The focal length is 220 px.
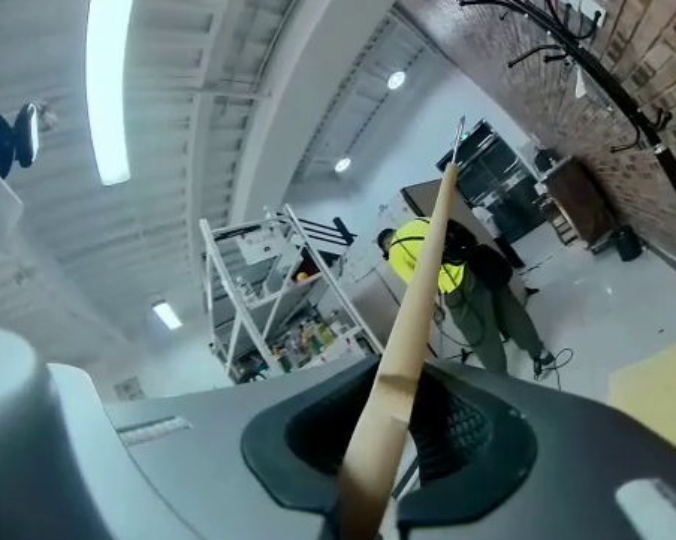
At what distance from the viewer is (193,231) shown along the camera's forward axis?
2316 millimetres

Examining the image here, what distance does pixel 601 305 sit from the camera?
98.7 cm

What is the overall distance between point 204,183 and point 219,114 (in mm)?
748

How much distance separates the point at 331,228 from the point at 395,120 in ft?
12.581

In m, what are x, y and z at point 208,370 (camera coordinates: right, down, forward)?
(-2.298, 1.744, 3.766)

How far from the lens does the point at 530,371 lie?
3.963ft

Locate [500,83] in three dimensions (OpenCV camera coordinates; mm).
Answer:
(2055, -2535, 1908)

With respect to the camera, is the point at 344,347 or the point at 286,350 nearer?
the point at 344,347

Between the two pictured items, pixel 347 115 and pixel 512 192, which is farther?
pixel 347 115

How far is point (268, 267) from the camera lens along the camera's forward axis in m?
1.909

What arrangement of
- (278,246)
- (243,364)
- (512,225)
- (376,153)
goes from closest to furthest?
(278,246), (243,364), (512,225), (376,153)

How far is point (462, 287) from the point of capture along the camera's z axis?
3.992 ft

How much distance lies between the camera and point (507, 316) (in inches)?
46.65

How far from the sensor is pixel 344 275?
313.3 cm

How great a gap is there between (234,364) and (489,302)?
276.2 centimetres

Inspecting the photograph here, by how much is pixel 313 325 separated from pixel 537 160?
3803mm

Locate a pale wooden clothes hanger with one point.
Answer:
(419, 319)

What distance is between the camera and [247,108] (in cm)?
160.6
